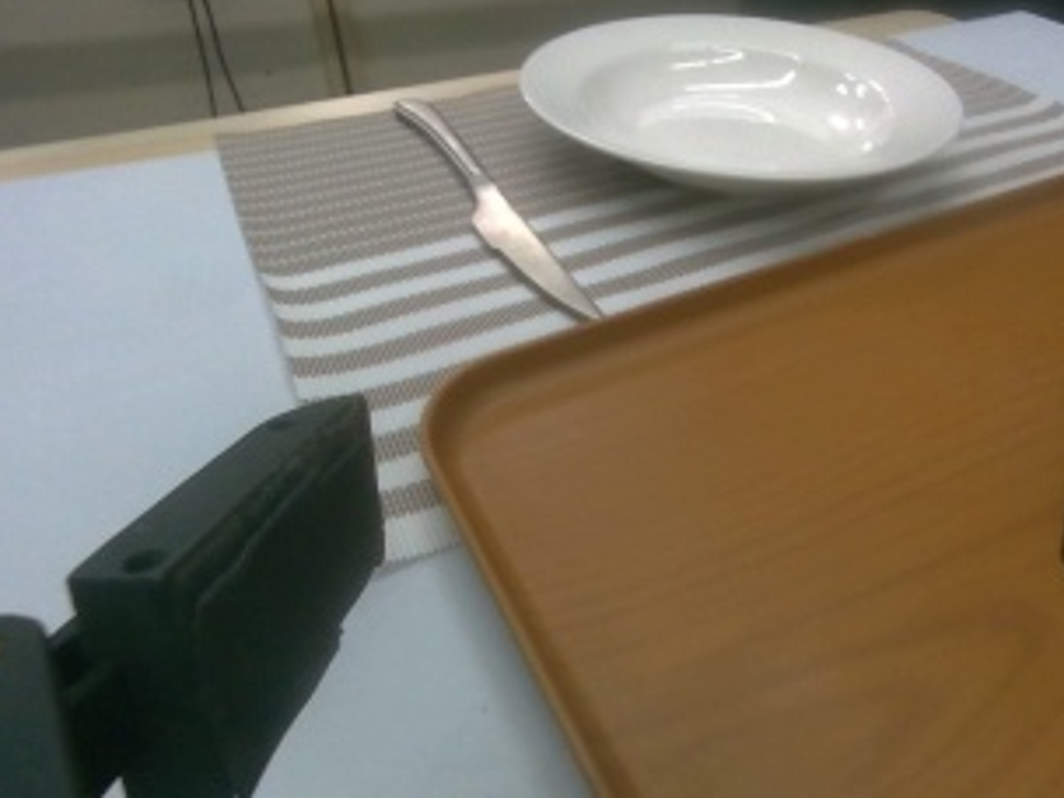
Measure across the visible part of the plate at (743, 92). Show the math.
True size: about 20.4 cm
Edge pixels: (526, 103), (960, 103)
Size in pixels = 960 - 526 = 434 px
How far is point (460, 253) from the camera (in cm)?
30.3
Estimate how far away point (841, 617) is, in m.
0.183
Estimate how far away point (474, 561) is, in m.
0.179
